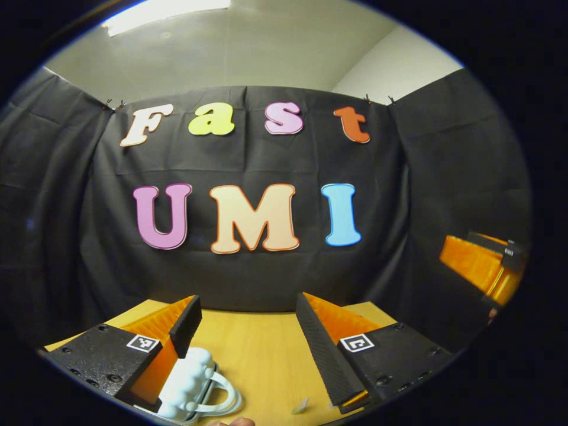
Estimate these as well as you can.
**Question:** If you measured straight from the spot at pixel <299, 176> to the spot at pixel <239, 265> with a ruler, what would you get?
**Answer:** 47.2 centimetres

**Question:** Between the spot at pixel <334, 179> and the spot at pixel <120, 192>, what's the distance?
**Answer:** 98.7 centimetres

**Question:** How far off is the spot at pixel <239, 265> from whoever took this picture?
**Answer:** 69.6 centimetres

